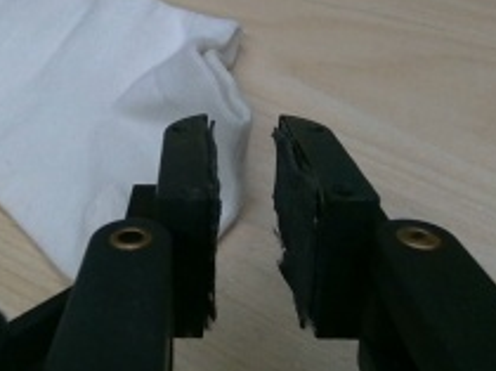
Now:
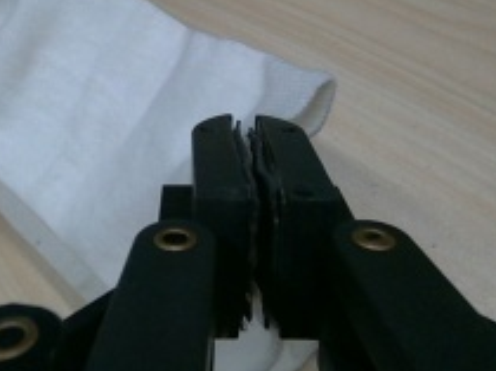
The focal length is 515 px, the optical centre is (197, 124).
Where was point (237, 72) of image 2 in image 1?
moved
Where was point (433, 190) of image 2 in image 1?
[53, 161]
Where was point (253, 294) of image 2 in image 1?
on the gripper
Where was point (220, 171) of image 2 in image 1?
on the gripper
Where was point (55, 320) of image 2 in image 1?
on the gripper
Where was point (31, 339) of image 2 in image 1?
on the gripper
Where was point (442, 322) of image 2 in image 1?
on the gripper
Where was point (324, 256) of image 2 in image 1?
on the gripper
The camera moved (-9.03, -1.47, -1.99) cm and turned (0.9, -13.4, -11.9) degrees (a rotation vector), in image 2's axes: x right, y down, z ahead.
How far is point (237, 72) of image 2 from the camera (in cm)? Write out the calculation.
In image 1: it moved, so can't triangulate
Estimated depth ≈ 12.7 cm
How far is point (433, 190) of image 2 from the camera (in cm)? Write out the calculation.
In image 1: (53, 161)
Lens distortion: small
Corrected for the turn = (53, 161) rotated by (-0.9, 13.4, 11.9) degrees = (171, 150)
Parallax in x = 171 − 433 = -262 px
Pixels from centre = 171 − 197 = -26 px
Depth = (focal length × move right − pixels from centre × move ahead) / parallax = (515 × (-9.03) − (-26) × (-1.99)) / (-262) = (-4650.45 − 51.74) / (-262) = -4702.19 / (-262) = 17.9 cm
